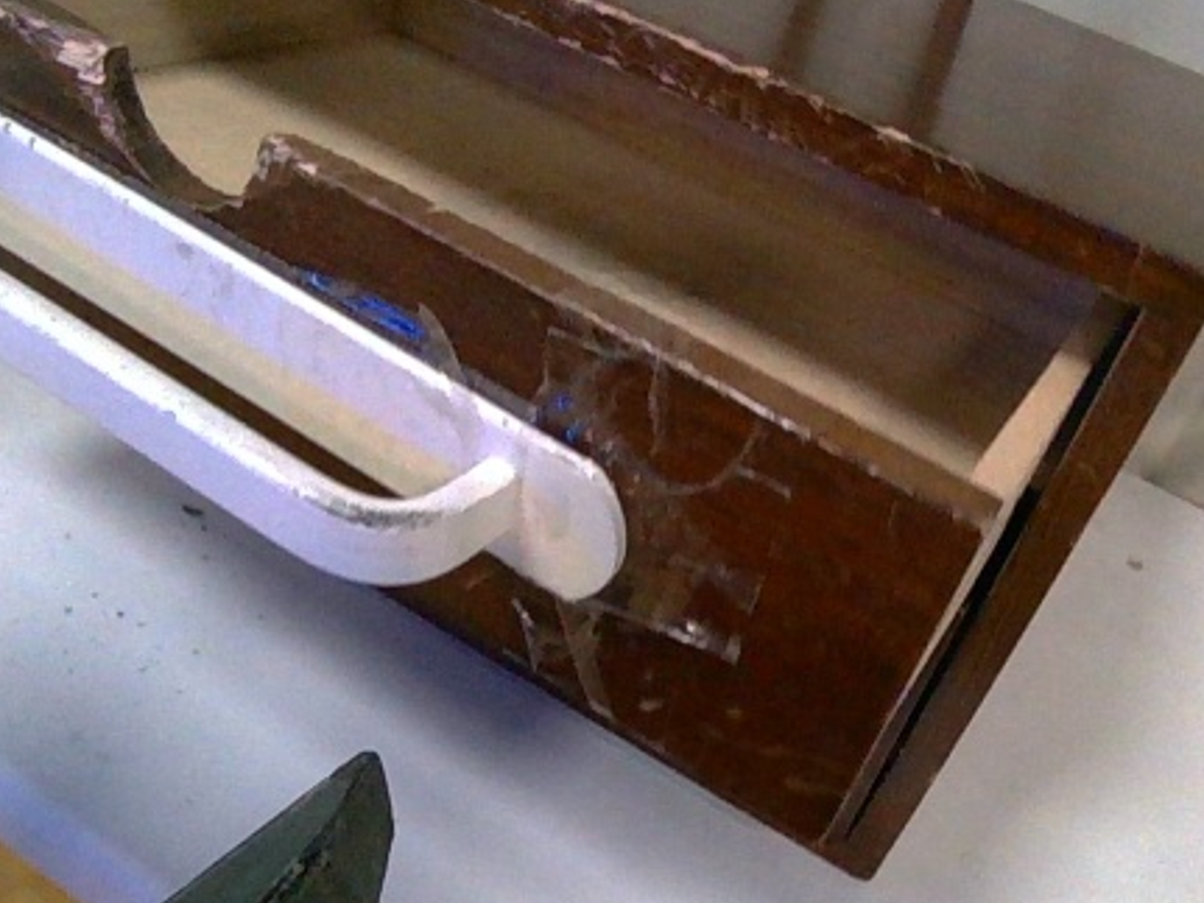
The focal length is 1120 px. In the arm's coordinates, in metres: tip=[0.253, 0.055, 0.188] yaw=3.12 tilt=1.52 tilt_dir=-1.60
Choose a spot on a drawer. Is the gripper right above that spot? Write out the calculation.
Drawer: pixel (683, 496)
Where the gripper would land: below the image
Offset right in the image ~ -0.012 m
Offset up in the image ~ 0.083 m
Image right, in the arm's axes = (cos(yaw), sin(yaw)) = (cos(3.12), sin(3.12)) = (-1.000, 0.022)
Image up, in the arm's axes = (-sin(yaw), cos(yaw)) = (-0.022, -1.000)
Move = offset right * image right + offset up * image up = -0.012 * (-1.000, 0.022) + 0.083 * (-0.022, -1.000) = (0.010, -0.083) m
Goal = tip + move = (0.253, 0.055) + (0.010, -0.083) = (0.263, -0.028) m
Distance to move = sqrt(0.010**2 + (-0.083)**2) = 0.084 m
Lined up (within 0.02 m)? 0.084 >= 0.02, so no
